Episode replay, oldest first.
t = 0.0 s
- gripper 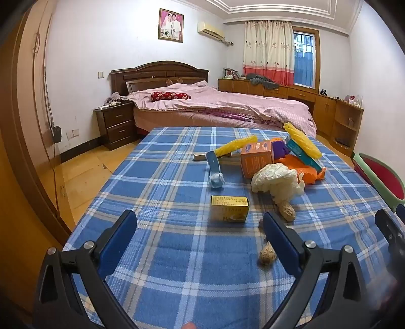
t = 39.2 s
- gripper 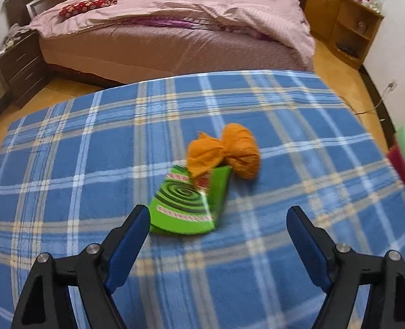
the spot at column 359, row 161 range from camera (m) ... 0.18
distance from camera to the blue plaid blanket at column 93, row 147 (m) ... 0.19
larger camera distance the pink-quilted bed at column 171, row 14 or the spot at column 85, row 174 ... pink-quilted bed at column 171, row 14
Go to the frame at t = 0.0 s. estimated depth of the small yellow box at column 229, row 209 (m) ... 0.16
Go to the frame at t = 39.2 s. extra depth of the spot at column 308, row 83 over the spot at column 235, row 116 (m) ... 0.06
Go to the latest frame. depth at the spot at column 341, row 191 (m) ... 0.16
